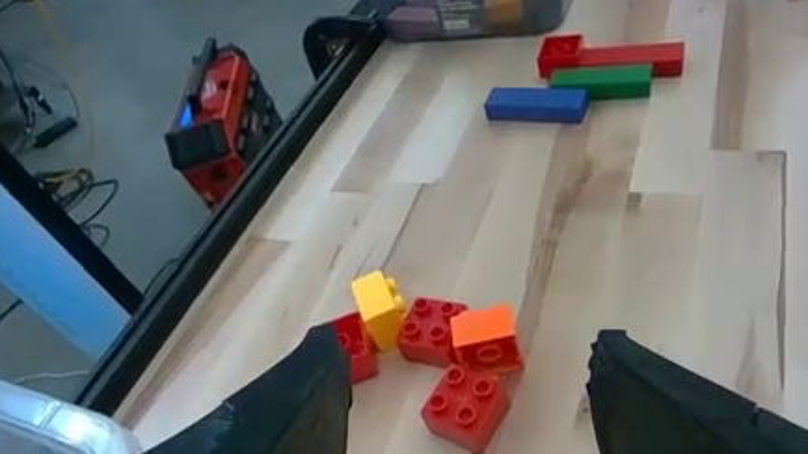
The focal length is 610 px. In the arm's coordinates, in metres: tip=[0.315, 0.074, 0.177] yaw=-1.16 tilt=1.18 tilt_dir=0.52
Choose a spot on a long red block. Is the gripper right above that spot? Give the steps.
Long red block: at (468, 404)
Going straight down, the gripper lands: below the image
Offset right in the image ≈ -0.028 m
Offset up in the image ≈ 0.095 m
Image right, in the arm's axes = (cos(yaw), sin(yaw)) = (cos(-1.16), sin(-1.16)) = (0.399, -0.917)
Image up, in the arm's axes = (-sin(yaw), cos(yaw)) = (0.917, 0.399)
Move = offset right × image right + offset up × image up = -0.028 × (0.399, -0.917) + 0.095 × (0.917, 0.399) = (0.076, 0.064) m
Goal = tip + move = (0.315, 0.074) + (0.076, 0.064) = (0.391, 0.138) m
Distance to move = √(0.076² + 0.064²) = 0.099 m
Lined up (within 0.02 m)? 0.099 ≥ 0.02, so no
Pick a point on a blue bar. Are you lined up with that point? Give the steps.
Blue bar: at (537, 105)
Going straight down, the gripper lands: below the image
Offset right in the image ≈ 0.042 m
Offset up in the image ≈ 0.334 m
Image right, in the arm's axes = (cos(yaw), sin(yaw)) = (cos(-1.16), sin(-1.16)) = (0.399, -0.917)
Image up, in the arm's axes = (-sin(yaw), cos(yaw)) = (0.917, 0.399)
Move = offset right × image right + offset up × image up = 0.042 × (0.399, -0.917) + 0.334 × (0.917, 0.399) = (0.323, 0.095) m
Goal = tip + move = (0.315, 0.074) + (0.323, 0.095) = (0.638, 0.169) m
Distance to move = √(0.323² + 0.095²) = 0.337 m
Lined up (within 0.02 m)? 0.337 ≥ 0.02, so no
